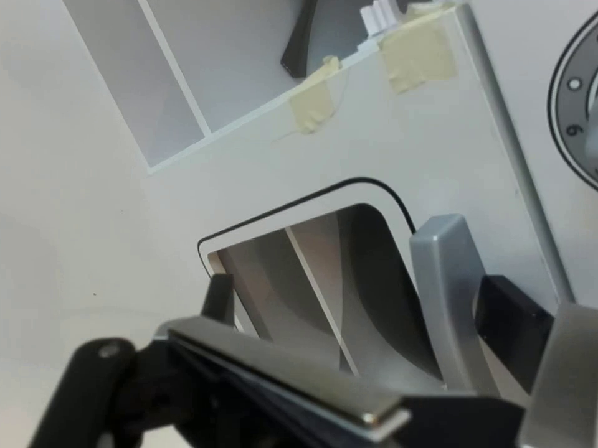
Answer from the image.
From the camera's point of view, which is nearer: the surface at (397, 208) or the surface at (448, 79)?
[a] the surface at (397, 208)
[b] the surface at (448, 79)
b
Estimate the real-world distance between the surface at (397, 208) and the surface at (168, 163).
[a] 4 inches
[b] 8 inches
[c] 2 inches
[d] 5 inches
b
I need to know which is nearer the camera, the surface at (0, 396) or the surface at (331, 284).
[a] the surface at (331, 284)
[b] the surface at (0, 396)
a
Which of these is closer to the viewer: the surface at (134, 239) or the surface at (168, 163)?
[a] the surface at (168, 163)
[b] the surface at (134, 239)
a
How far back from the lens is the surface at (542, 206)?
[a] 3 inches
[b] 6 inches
b
